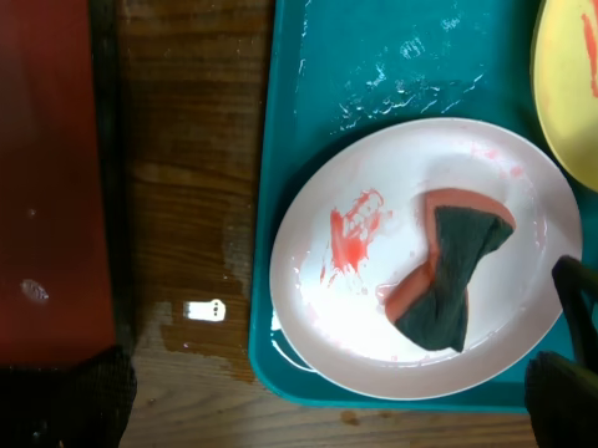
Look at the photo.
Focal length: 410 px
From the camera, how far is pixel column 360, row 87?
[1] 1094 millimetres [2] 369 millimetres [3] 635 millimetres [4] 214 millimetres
4
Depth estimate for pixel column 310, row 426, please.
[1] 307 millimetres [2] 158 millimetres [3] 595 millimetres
1
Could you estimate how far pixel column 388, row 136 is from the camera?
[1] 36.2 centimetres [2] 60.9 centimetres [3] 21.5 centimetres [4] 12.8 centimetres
3
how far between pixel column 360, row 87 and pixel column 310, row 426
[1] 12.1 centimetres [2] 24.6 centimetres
2
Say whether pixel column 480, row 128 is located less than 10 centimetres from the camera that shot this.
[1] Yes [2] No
2
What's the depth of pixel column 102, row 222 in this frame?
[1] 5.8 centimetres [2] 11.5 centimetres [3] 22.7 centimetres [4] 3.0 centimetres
3
